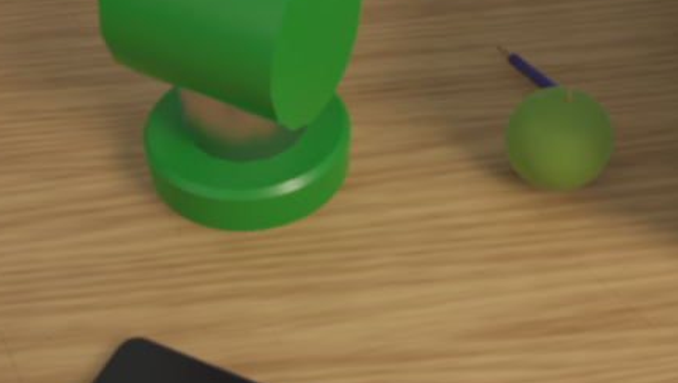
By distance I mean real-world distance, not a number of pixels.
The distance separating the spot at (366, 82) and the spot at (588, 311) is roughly 229 mm.
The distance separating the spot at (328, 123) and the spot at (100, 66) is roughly 201 mm.
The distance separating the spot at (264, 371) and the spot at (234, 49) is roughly 161 mm.
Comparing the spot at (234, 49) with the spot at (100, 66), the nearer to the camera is the spot at (234, 49).
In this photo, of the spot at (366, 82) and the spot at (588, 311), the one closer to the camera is the spot at (588, 311).
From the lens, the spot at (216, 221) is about 444 mm away.
